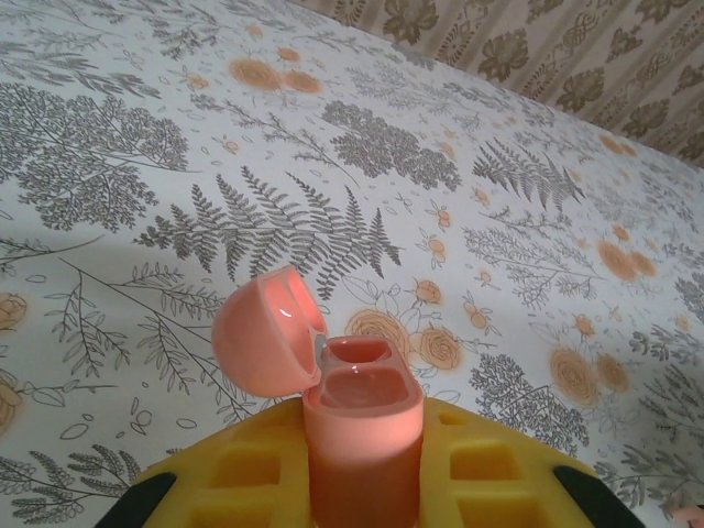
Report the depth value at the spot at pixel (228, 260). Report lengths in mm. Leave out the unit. 232
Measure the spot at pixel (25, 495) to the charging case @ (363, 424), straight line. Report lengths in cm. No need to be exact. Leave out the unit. 15
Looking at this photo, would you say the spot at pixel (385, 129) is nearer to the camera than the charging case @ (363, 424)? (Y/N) N
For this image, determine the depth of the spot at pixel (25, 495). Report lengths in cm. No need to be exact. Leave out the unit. 15
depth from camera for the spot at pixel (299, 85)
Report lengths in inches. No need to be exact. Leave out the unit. 14
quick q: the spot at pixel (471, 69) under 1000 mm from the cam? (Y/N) Y
